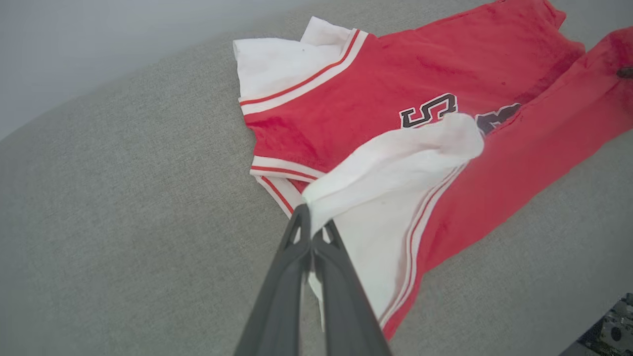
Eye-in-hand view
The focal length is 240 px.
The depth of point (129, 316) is 0.214 metres.
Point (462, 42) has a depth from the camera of 0.295 metres.
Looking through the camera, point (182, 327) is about 0.210 metres away.
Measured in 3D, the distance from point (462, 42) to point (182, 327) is 0.440 metres.
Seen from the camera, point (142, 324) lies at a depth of 0.212 metres.
